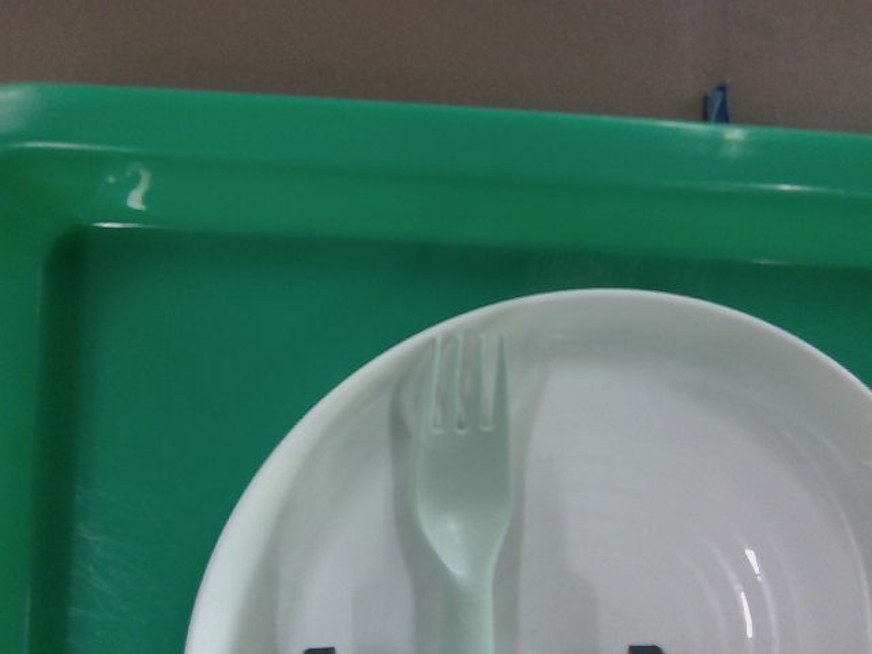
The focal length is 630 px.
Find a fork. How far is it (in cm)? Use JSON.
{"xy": [461, 448], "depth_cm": 14.8}
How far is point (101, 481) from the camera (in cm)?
15.6
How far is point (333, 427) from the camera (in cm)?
14.6
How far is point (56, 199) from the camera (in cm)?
14.3
